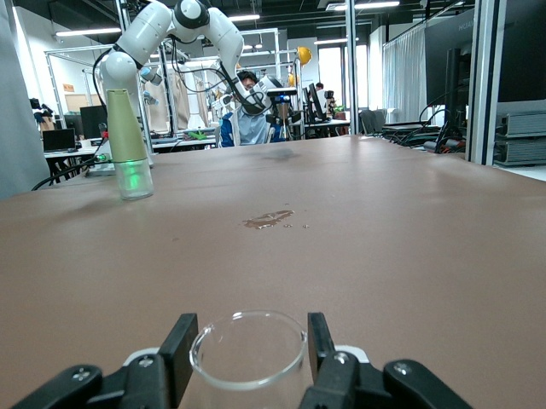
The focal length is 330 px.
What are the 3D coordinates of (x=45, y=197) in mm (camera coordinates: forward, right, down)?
(852, -597, -23)

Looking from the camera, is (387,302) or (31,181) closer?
(387,302)

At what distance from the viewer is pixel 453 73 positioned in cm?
116.6

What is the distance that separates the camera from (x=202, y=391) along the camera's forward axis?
192mm

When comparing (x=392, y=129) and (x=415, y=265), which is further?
(x=392, y=129)

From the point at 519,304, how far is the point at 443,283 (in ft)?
0.178

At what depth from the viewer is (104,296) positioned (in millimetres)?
316

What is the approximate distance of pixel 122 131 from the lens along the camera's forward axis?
2.242 ft

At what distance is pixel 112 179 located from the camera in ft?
3.452

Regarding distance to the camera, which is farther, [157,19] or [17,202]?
[157,19]

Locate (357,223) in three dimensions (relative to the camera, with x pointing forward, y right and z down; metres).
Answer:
(0.452, 0.113, 0.024)

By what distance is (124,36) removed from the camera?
1045 millimetres

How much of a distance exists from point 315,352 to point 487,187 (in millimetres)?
559

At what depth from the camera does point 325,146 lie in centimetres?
141.2

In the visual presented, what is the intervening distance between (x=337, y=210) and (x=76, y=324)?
14.64 inches

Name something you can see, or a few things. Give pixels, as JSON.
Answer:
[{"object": "clear glass", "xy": [249, 354]}]

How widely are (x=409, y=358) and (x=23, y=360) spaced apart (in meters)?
0.266

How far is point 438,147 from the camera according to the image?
1.003m
